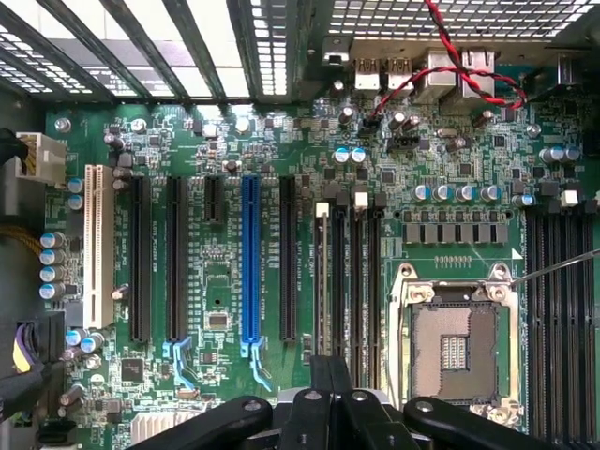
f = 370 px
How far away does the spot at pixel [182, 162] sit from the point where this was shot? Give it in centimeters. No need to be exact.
21
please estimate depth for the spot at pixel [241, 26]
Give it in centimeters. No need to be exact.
13
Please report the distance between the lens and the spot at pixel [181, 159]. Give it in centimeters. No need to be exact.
21
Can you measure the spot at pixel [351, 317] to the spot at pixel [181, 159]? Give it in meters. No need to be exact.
0.13
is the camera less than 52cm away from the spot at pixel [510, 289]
yes
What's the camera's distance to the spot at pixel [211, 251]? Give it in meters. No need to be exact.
0.21
